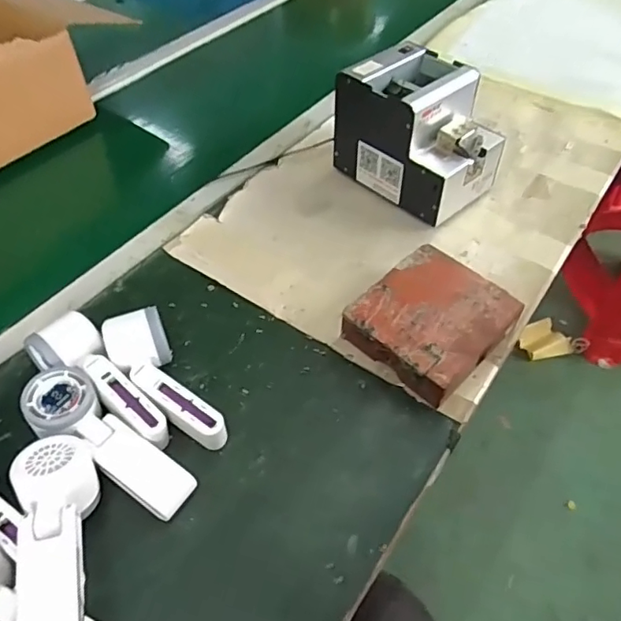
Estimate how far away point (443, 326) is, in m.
0.554
